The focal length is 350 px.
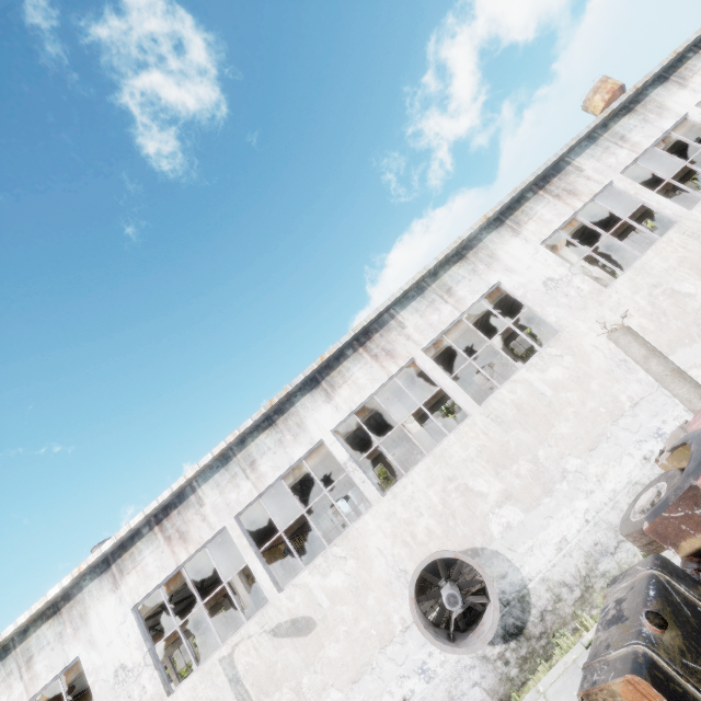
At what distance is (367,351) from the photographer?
12281mm

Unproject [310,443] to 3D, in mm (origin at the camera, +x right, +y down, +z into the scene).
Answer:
(-1320, 3055, 11570)

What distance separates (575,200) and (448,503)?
11485 millimetres

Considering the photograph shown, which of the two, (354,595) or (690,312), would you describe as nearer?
(354,595)

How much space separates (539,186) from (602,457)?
975cm

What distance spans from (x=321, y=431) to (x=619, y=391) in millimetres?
9125

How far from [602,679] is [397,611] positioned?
317 inches

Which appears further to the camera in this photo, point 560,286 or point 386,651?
point 560,286

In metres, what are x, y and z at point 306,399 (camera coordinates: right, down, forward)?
(-1.53, 1.68, 12.11)

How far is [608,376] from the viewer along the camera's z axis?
1056 centimetres

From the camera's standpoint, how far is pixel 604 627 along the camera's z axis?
3416 millimetres

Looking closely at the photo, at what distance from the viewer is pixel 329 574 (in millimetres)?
10188

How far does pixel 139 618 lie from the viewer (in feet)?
35.8

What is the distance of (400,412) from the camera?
46.7 feet

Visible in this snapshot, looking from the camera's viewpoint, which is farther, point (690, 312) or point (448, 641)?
point (690, 312)

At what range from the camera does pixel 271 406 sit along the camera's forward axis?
11.8 metres

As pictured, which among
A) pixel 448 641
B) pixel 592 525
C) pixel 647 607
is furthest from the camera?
pixel 592 525

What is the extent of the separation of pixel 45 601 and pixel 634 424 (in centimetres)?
1867

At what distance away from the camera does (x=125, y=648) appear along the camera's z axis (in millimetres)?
10539

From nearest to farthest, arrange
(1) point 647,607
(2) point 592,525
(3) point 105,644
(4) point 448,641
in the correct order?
1. (1) point 647,607
2. (4) point 448,641
3. (2) point 592,525
4. (3) point 105,644

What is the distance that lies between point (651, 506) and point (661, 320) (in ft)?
27.8

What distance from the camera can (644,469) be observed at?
31.5 ft

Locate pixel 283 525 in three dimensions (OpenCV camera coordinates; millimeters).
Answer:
(-5426, 14073, 28234)
